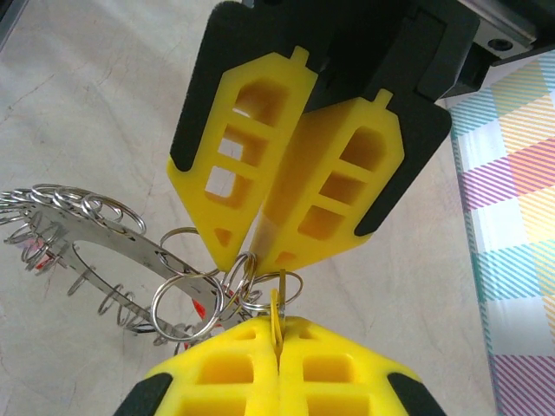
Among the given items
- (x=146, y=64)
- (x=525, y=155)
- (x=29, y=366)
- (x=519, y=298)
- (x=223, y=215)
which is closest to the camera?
(x=223, y=215)

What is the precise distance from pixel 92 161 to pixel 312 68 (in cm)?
29.0

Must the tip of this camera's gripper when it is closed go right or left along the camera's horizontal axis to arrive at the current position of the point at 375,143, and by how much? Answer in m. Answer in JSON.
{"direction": "right", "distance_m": 0.025}

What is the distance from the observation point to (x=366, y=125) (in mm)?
84

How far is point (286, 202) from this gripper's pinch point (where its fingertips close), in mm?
38

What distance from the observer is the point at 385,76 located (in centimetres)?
7.9

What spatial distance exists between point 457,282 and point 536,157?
0.270 m

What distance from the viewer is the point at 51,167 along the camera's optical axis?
0.290 metres

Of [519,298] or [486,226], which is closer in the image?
[519,298]

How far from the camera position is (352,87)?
86mm

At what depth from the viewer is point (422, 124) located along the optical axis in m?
0.086

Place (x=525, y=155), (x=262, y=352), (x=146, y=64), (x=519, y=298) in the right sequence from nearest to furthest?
(x=262, y=352) < (x=146, y=64) < (x=519, y=298) < (x=525, y=155)

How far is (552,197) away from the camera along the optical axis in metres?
0.556

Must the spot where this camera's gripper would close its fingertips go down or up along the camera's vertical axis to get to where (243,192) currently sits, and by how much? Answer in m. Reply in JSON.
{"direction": "up", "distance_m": 0.040}

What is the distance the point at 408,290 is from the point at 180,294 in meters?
0.328

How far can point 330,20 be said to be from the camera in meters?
0.076

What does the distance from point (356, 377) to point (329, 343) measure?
1.1 cm

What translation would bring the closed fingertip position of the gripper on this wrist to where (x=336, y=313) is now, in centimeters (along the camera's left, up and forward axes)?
(-7.4, -8.9, 31.1)

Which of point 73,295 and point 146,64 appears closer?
point 73,295

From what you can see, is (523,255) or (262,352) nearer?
(262,352)

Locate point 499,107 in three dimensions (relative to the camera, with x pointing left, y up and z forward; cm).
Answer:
(-45.4, 20.5, 67.7)

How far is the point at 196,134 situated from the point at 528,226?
0.668 metres

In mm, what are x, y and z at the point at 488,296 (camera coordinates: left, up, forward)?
(-377, -154, 592)

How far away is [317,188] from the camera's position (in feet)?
0.298

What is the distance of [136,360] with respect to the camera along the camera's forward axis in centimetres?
27.9

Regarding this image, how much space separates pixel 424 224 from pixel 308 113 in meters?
0.508

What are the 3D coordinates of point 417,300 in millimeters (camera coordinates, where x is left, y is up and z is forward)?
(-208, -131, 488)
